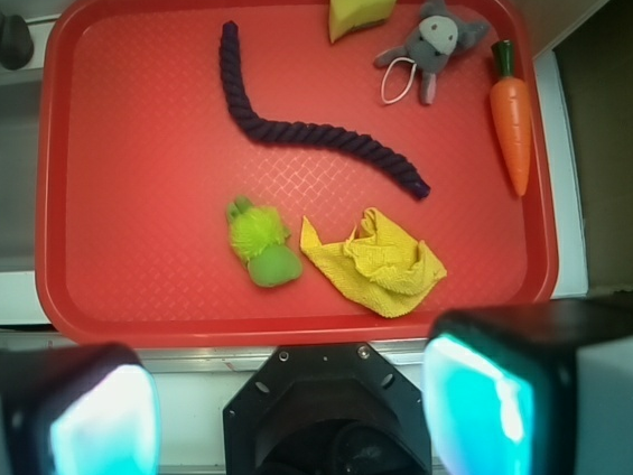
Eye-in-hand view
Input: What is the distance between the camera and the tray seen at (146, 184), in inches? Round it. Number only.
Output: 12
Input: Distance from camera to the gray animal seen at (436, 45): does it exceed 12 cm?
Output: yes
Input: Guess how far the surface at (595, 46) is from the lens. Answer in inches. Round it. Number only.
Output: 12
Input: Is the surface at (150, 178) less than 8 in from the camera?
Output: no
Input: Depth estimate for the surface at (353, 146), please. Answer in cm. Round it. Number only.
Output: 30
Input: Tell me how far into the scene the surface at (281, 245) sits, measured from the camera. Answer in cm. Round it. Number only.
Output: 27
